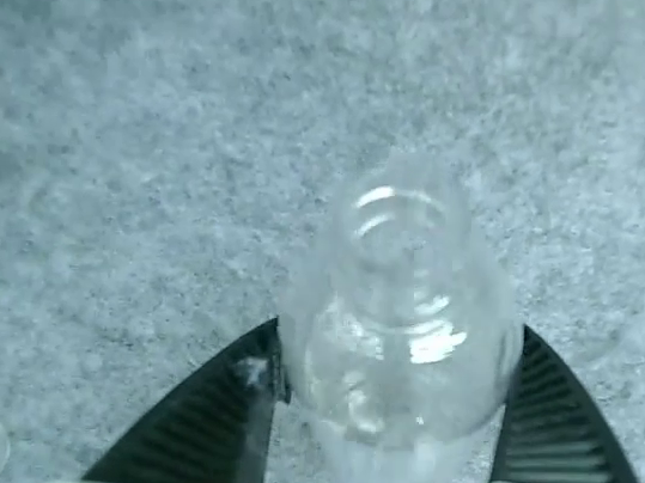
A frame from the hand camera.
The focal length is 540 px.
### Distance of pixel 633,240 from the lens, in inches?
5.7

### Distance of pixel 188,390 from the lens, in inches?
3.9

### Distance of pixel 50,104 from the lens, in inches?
5.6

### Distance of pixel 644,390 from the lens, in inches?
6.5

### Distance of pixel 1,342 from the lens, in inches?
7.1

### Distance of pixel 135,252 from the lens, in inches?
6.3

